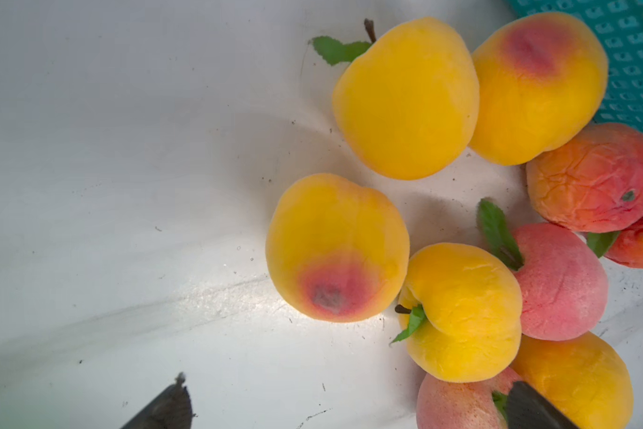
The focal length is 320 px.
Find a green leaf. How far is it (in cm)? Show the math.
Location: (490, 215)
Edge pixels: (482, 199), (512, 269)
Span in pixels = sqrt((512 - 482)^2 + (269 - 199)^2) = 76 px
Real span: about 5.1 cm
Depth = focal length * real span / span in pixels = 320 * 5.1 / 76 = 21.5 cm
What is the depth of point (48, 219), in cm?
16.9
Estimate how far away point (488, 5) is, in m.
0.22
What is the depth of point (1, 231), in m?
0.16
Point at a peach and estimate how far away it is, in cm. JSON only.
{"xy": [593, 182], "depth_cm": 18.5}
